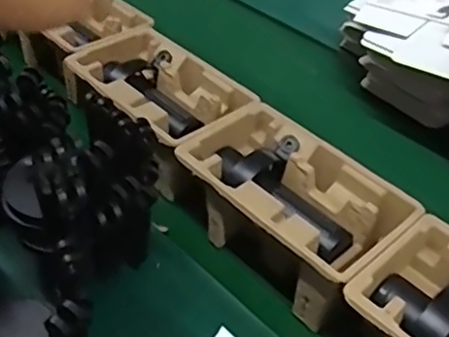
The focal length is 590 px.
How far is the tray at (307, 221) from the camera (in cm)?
63.9
